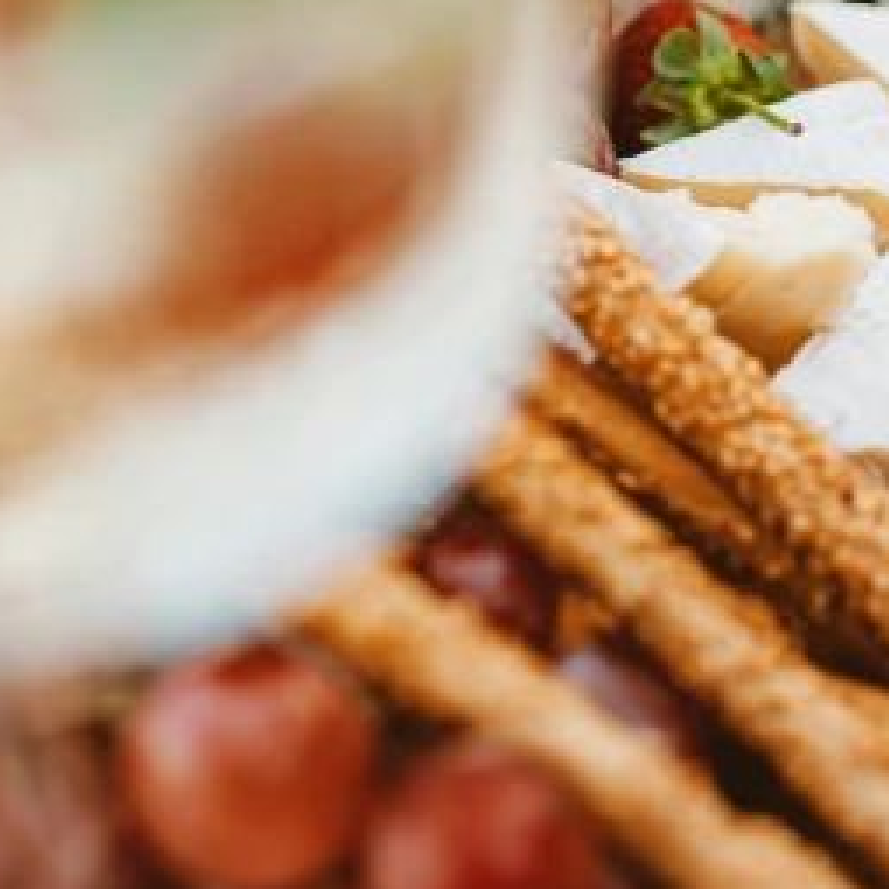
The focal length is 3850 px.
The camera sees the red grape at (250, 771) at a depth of 34.6 cm.
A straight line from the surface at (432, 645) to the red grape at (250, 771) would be 3.1 cm long.
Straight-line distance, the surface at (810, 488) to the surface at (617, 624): 2.8 cm.
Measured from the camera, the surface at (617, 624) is 39.7 cm away.
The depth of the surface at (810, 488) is 41.1 cm.
